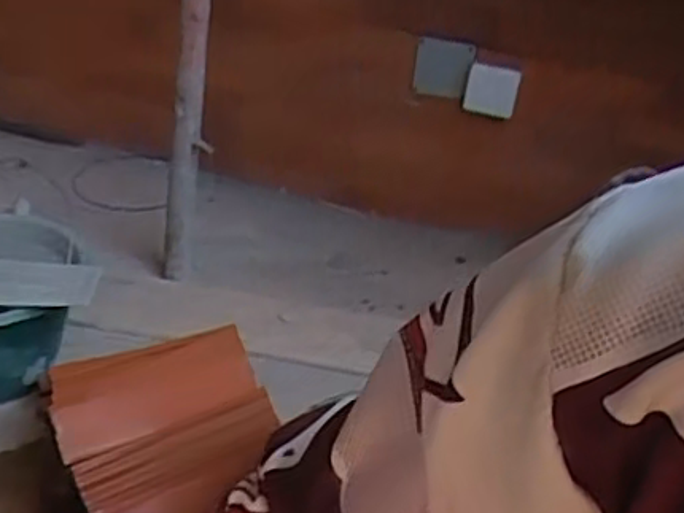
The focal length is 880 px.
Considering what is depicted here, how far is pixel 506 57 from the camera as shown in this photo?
4.874 feet

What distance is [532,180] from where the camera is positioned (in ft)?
5.094

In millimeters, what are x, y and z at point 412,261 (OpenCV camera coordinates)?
(127, 9, 1591)

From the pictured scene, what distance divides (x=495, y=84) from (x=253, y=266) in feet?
1.716

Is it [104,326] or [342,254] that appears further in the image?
[342,254]

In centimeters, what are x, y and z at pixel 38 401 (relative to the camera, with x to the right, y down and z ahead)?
(-38.0, 18.2, 109.7)

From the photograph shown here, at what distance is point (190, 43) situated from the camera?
48.55 inches

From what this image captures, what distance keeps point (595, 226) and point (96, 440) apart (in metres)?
0.786

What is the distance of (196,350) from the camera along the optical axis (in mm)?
1044

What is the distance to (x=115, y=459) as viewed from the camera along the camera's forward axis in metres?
0.935

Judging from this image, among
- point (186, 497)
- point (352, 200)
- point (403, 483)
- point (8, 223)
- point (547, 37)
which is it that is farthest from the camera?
point (352, 200)

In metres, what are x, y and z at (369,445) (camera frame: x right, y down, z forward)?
(0.012, 0.083, 0.389)

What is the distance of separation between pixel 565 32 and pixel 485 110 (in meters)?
0.191

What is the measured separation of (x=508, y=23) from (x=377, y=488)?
47.37 inches

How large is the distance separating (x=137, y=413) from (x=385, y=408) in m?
0.647

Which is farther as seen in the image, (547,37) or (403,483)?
(547,37)

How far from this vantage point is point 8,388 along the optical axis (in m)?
1.177

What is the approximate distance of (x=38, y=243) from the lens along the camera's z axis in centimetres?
120.5

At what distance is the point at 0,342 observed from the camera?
1.096 m

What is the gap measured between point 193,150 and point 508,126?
56.3cm

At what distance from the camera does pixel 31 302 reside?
1.059m

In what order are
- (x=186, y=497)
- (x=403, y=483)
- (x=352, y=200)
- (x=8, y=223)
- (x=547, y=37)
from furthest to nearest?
(x=352, y=200) → (x=547, y=37) → (x=8, y=223) → (x=186, y=497) → (x=403, y=483)

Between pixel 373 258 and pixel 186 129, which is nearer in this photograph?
pixel 186 129
